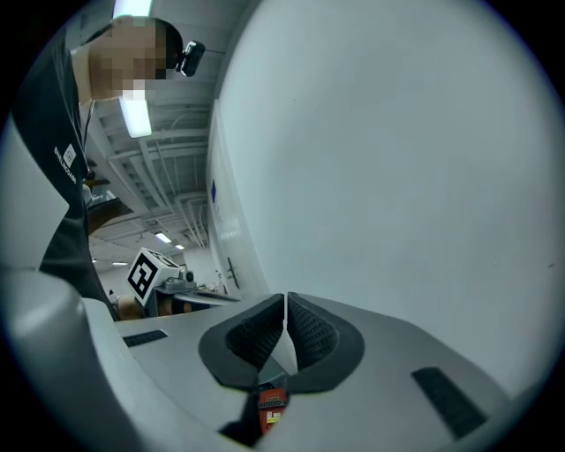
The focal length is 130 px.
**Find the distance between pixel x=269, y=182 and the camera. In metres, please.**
0.377 m

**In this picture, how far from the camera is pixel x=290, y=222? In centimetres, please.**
33.4 cm

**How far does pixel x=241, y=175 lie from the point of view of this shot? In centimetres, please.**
56.2 cm

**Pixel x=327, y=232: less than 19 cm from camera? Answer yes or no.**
no

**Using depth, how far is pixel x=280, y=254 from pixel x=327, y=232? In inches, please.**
8.3 in

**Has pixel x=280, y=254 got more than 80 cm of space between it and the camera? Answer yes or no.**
no

